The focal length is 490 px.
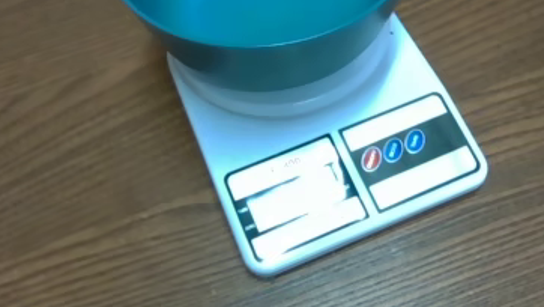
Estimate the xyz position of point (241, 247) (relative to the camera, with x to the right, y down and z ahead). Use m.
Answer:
(-0.017, 0.052, 0.269)

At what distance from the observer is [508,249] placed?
0.268m

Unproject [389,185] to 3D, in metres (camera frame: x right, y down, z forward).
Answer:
(0.068, 0.019, 0.277)

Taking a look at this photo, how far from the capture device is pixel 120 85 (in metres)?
0.353

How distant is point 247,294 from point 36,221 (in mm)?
141

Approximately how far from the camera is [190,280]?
28.0cm

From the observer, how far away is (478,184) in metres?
0.275

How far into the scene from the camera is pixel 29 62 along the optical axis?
372 millimetres

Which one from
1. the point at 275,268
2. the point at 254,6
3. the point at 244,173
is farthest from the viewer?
the point at 254,6

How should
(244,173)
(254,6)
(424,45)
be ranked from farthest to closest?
(424,45), (254,6), (244,173)

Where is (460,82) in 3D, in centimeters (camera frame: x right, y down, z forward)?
(12.8, -4.8, 32.5)

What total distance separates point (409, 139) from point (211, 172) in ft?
0.389

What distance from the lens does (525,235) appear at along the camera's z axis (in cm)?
27.1

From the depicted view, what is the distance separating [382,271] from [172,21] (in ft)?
0.640

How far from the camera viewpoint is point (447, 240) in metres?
0.275

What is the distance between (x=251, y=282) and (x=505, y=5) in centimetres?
26.9

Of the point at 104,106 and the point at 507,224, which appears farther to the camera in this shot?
the point at 104,106

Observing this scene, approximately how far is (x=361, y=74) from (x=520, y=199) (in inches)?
4.78

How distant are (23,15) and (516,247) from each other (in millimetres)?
388

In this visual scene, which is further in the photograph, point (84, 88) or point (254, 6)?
point (84, 88)

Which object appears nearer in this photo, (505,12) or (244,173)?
(244,173)

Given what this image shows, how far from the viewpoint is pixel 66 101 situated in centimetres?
35.1

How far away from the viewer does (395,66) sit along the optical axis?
1.008ft
